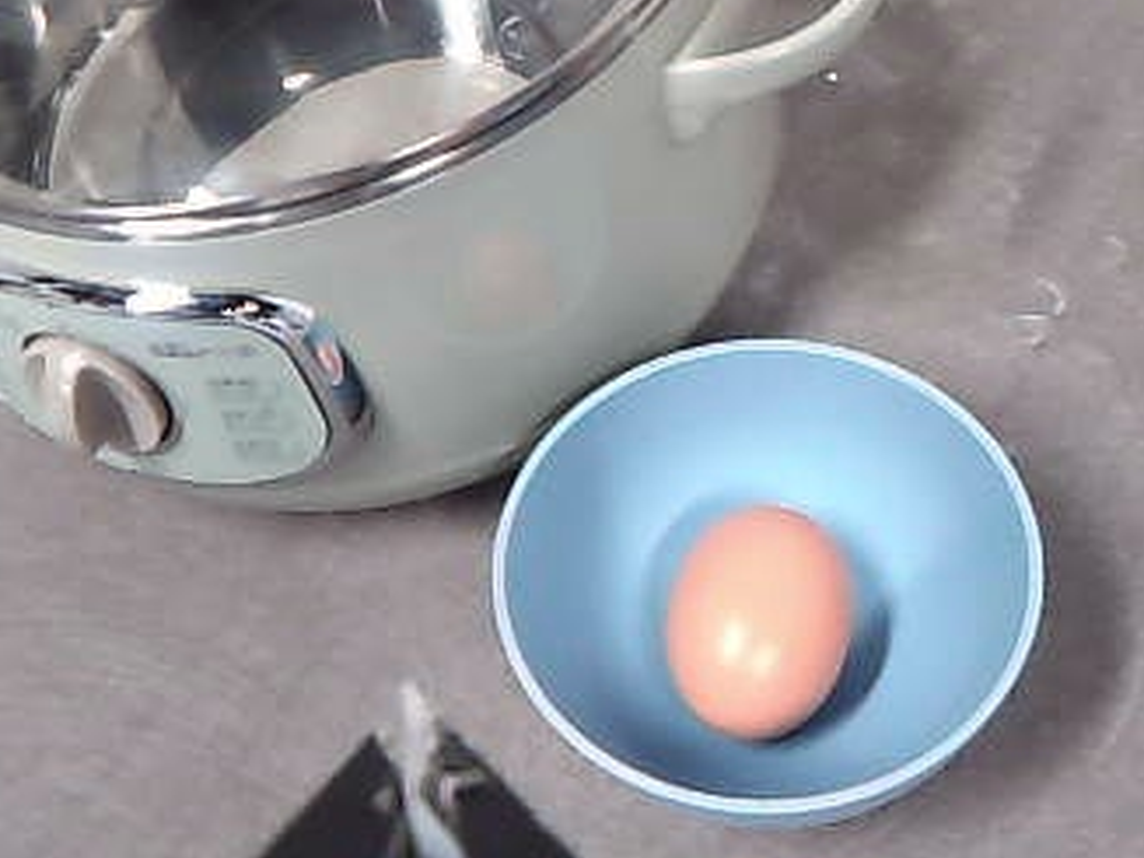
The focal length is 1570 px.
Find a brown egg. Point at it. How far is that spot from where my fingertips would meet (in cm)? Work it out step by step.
Where the fingertips would meet: pixel (414, 769), depth ≈ 13.4 cm
Brown egg: pixel (760, 618), depth ≈ 36.8 cm
Ahead = object depth - fingertip depth = 36.8 - 13.4 = 23.4 cm
Right of the fingertips ≈ 8.0 cm
Down from the fingertips ≈ 1.0 cm
Total distance = √(ahead² + right² + down²) = √(23.4² + 8.0² + 1.0²) = 24.7 cm
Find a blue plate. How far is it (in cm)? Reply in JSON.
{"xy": [582, 541], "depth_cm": 39.5}
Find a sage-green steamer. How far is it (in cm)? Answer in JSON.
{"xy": [316, 117], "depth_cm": 51.8}
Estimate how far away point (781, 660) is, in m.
0.364
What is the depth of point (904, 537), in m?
0.390
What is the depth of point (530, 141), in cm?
33.9
